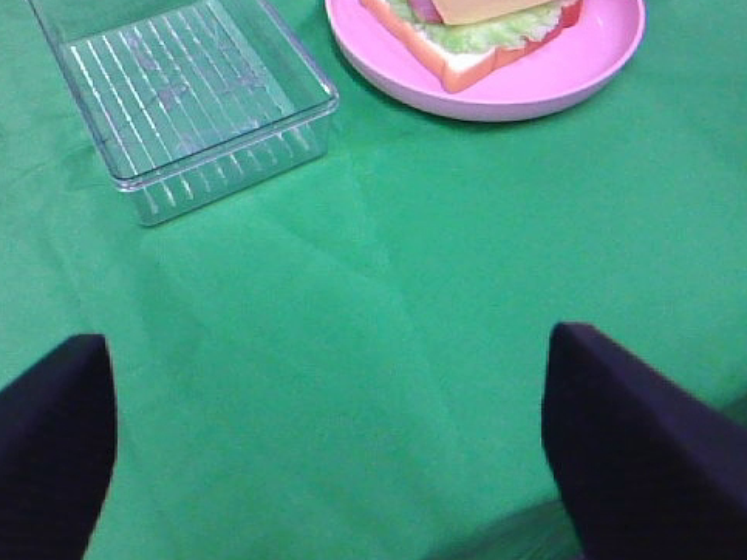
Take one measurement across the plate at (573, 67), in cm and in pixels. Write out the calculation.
Physical span ≈ 20.7 cm
Edges: (327, 11), (644, 11)
Span in the image = 644 - 327 = 317 px
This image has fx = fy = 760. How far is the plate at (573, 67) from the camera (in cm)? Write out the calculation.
Depth = focal length * physical span / span in the image = 760 * 20.7 / 317 = 49.6 cm
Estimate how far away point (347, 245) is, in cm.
42.5
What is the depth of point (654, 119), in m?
0.482
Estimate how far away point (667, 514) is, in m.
0.084
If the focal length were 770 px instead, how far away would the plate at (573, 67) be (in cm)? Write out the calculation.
Depth = focal length * physical span / span in the image = 770 * 20.7 / 317 = 50.3 cm
